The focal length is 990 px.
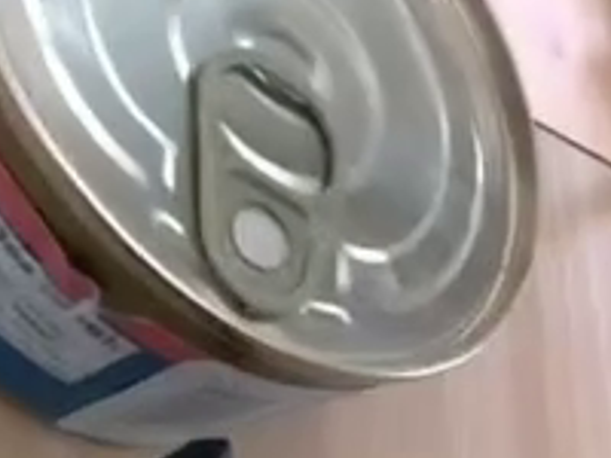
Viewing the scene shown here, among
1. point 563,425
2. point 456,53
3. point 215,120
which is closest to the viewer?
point 215,120

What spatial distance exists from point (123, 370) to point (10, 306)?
13 mm

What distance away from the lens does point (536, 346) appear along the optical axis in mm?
204

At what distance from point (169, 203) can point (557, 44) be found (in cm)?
30.2

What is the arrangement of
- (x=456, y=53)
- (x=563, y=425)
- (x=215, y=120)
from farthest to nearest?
(x=563, y=425) > (x=456, y=53) > (x=215, y=120)

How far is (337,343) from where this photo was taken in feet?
0.346

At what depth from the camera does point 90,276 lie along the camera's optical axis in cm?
9.7

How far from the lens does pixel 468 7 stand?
0.498ft

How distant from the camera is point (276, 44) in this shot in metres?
0.121

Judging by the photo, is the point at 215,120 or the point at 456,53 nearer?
the point at 215,120

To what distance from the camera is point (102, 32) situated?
4.08 inches

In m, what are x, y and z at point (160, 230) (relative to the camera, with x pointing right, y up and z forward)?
(-0.014, 0.000, 0.096)

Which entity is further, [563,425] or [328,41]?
[563,425]

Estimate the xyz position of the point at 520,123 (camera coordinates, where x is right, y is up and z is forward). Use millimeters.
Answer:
(32, 16, 148)

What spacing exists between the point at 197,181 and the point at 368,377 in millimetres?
28

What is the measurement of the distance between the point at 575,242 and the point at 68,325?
155 millimetres

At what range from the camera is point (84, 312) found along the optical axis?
10.1cm

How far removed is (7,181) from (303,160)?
0.034 metres

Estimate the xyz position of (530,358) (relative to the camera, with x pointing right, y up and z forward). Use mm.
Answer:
(47, -27, 201)

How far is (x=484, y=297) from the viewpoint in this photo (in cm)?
12.5

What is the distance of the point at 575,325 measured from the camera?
217 millimetres
